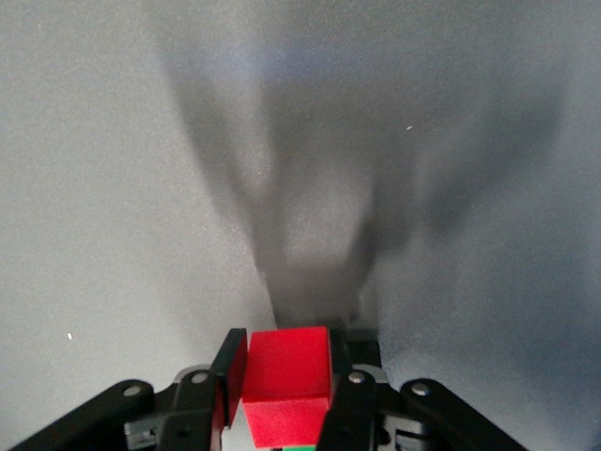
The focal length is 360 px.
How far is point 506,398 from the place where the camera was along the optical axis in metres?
0.208

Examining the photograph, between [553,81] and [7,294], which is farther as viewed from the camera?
[7,294]

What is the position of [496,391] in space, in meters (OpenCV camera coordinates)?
(0.110, 0.093, 0.205)

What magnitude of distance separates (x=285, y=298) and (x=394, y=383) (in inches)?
3.39

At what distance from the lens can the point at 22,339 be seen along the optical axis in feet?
0.675

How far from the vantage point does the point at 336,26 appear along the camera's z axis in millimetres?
116

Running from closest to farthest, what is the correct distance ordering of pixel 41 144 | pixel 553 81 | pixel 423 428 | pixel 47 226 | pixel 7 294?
1. pixel 423 428
2. pixel 553 81
3. pixel 41 144
4. pixel 47 226
5. pixel 7 294

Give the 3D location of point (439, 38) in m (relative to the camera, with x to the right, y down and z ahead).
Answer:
(0.044, -0.061, 0.116)

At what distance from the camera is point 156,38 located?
0.121 m

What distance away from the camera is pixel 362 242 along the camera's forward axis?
15.9 cm

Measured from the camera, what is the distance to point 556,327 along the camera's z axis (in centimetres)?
17.8

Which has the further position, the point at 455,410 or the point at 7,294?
the point at 7,294

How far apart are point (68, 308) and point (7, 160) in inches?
3.25

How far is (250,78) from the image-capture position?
0.126 m

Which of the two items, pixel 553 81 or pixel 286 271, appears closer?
pixel 553 81

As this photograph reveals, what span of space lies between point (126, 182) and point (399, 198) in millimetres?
112

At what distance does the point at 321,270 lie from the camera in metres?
0.168

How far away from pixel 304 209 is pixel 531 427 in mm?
203

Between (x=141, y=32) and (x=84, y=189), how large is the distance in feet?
0.230

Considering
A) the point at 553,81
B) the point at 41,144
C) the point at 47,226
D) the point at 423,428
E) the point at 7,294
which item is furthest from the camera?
the point at 7,294

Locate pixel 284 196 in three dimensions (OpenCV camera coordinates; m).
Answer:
(-0.008, -0.012, 0.149)

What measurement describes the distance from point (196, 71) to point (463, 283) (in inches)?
5.62

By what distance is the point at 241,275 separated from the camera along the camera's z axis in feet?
0.564
